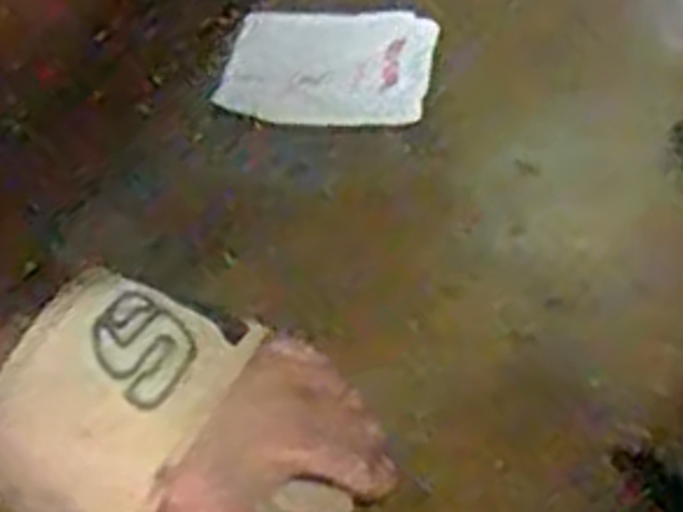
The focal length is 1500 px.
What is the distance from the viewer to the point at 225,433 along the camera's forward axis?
22.37 inches

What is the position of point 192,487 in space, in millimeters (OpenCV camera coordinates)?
(-53, 83, 554)

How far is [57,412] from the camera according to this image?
22.05 inches

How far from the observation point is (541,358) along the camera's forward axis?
645mm

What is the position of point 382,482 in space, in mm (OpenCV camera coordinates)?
(16, 86, 579)

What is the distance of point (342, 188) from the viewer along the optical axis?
2.479ft

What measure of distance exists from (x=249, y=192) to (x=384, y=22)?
14.3 centimetres

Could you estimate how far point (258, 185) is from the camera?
2.489 feet

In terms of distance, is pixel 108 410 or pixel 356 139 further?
pixel 356 139

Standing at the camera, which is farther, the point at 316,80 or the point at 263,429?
the point at 316,80

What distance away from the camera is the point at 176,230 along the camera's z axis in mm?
731

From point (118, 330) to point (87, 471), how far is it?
2.07 inches

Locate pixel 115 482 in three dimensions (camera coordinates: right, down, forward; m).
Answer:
(-0.081, 0.082, 0.558)

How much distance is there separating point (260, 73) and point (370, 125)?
0.070m

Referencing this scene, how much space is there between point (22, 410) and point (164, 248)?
0.161 m

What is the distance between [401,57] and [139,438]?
13.00 inches

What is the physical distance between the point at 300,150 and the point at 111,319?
225 millimetres

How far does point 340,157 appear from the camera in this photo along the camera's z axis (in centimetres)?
76.7

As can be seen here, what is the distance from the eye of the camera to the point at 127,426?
55.8 cm

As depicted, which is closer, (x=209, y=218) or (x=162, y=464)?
(x=162, y=464)

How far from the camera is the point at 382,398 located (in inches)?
25.03
